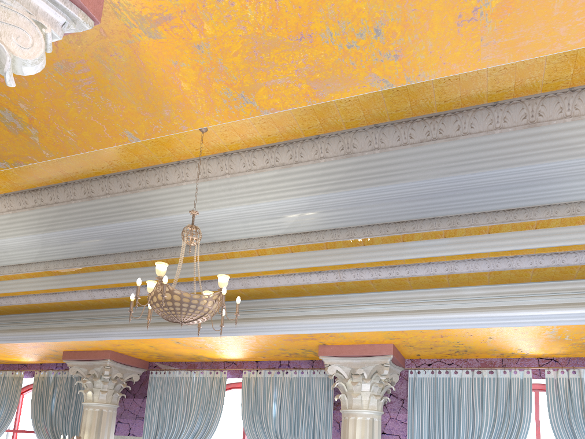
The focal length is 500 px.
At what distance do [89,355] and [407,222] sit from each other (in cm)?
589

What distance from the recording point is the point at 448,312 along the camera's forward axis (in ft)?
18.4

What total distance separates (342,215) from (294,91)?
3.51 meters

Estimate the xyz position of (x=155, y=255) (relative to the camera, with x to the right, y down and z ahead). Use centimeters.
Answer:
(-180, 47, 663)

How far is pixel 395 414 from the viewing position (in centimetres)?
699

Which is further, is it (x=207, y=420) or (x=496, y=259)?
(x=207, y=420)

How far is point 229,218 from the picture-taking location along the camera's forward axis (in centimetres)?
614

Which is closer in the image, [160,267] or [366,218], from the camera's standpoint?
[160,267]

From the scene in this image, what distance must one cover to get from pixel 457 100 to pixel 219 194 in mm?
2664

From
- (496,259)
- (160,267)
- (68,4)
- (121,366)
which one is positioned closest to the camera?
(68,4)

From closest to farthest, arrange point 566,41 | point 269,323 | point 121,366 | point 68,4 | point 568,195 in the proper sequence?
point 68,4 < point 566,41 < point 568,195 < point 269,323 < point 121,366

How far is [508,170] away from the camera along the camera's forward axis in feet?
16.2

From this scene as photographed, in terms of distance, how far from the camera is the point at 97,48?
2183 millimetres

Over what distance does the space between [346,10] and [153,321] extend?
6087 mm

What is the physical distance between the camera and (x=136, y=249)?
6790mm

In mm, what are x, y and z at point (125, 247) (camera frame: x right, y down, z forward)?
(-2256, 381, 6834)

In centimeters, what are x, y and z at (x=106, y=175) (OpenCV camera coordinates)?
(-228, -51, 643)

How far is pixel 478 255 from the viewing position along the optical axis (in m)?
5.32

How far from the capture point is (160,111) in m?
2.50

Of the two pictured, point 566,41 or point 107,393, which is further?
point 107,393

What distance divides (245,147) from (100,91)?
3.37 m

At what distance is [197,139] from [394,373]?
4.17 metres

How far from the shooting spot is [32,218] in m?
6.96
